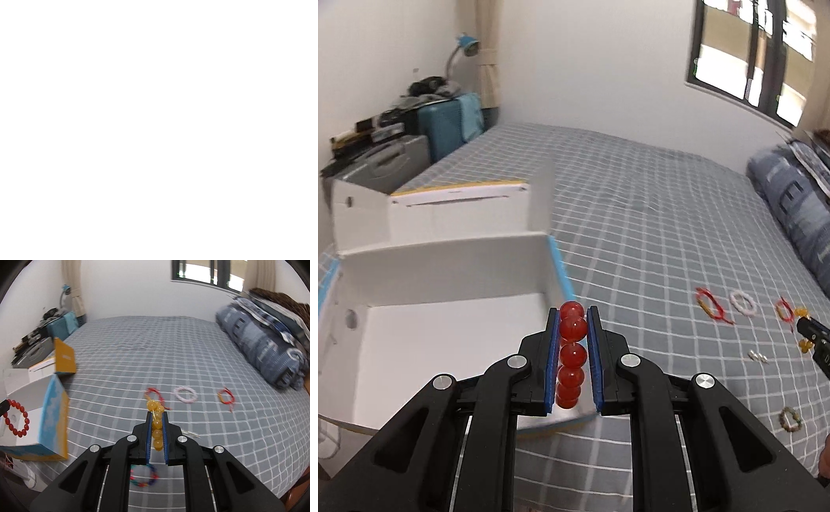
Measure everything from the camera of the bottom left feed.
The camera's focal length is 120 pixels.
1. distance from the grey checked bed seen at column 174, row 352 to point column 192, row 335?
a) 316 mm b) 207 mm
a) 316 mm
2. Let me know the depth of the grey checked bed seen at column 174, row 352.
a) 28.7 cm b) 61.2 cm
b) 61.2 cm
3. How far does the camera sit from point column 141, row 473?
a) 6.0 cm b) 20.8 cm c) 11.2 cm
b) 20.8 cm
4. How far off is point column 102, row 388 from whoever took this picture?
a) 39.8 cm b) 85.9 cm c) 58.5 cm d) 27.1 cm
a) 39.8 cm
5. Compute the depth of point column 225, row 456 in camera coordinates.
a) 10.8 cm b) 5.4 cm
b) 5.4 cm
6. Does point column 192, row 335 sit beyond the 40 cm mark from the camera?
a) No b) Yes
b) Yes
